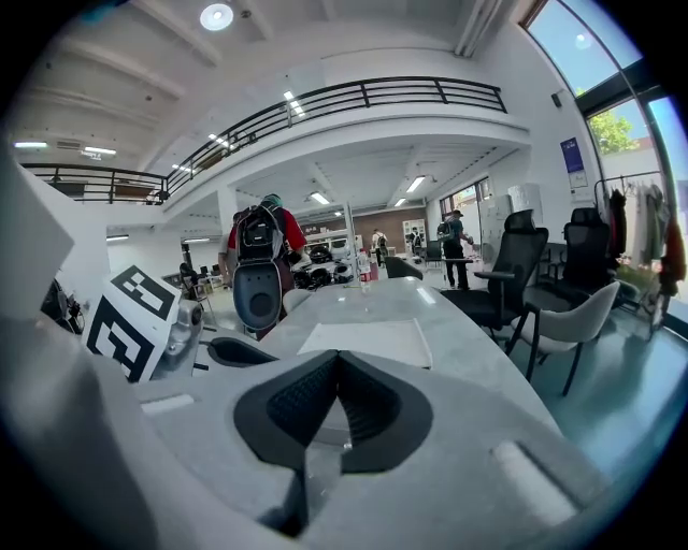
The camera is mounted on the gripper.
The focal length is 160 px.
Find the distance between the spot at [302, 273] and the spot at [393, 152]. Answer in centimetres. ~277 cm
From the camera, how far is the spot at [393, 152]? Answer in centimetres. ~254 cm
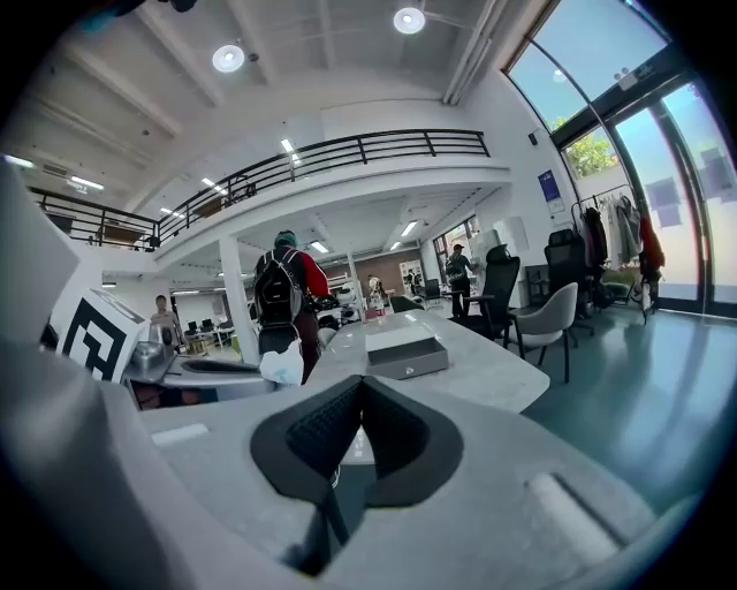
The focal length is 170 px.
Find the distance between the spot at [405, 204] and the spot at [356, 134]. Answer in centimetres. ~170 cm
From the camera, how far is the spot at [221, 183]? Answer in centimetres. ~244 cm
